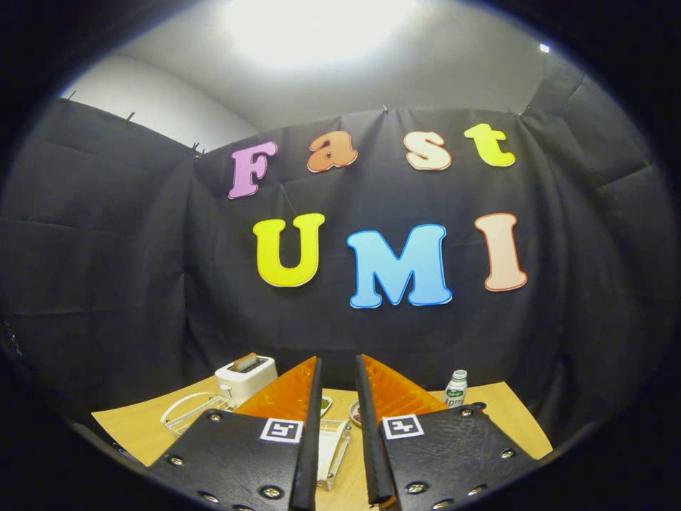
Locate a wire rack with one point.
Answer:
(332, 444)

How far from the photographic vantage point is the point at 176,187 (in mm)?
954

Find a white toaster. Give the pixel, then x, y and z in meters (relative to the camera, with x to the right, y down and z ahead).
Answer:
[245,378], at (-0.270, 0.396, 0.540)

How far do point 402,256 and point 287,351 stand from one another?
595mm

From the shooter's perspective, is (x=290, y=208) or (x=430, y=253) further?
(x=290, y=208)

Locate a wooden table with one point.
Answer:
(506, 417)

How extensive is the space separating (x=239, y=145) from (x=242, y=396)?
1.342 metres

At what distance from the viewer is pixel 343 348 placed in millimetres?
777

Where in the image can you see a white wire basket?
(188, 414)

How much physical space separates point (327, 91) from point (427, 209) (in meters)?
1.975

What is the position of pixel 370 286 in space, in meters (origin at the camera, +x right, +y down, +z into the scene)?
(0.104, 0.122, 0.793)

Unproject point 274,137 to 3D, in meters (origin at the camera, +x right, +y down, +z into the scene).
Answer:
(-0.341, -0.706, 1.044)

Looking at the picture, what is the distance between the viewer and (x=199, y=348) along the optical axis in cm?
92.6

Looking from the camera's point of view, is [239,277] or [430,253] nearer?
[430,253]

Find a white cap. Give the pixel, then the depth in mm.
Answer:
(460, 373), 455 mm

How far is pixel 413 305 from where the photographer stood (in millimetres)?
744

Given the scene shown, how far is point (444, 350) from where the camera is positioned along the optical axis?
27.01 inches

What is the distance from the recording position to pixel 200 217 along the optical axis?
1.044 meters

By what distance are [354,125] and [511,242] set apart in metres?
0.874

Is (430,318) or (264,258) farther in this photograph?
(264,258)

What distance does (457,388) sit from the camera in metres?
0.431

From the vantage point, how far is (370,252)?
0.813 meters
